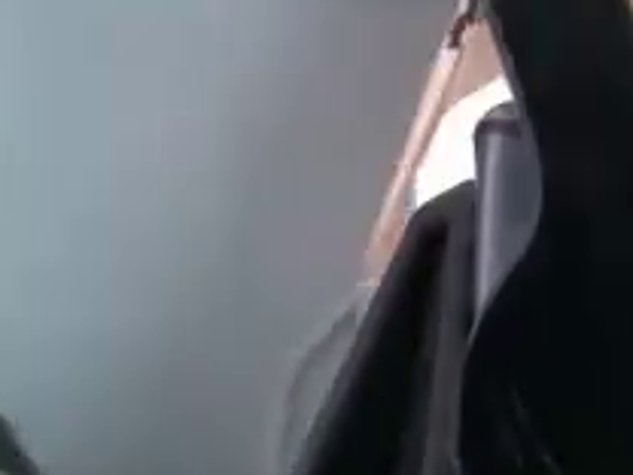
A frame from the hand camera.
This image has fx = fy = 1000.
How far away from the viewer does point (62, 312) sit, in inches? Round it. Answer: approximately 51 in
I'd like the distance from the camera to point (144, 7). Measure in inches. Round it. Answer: approximately 66 in
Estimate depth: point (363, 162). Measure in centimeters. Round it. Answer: approximately 158 cm
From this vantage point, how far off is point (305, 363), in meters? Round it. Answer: approximately 1.32 m
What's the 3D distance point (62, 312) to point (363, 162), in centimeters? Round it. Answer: approximately 51 cm
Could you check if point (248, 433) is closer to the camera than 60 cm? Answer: no
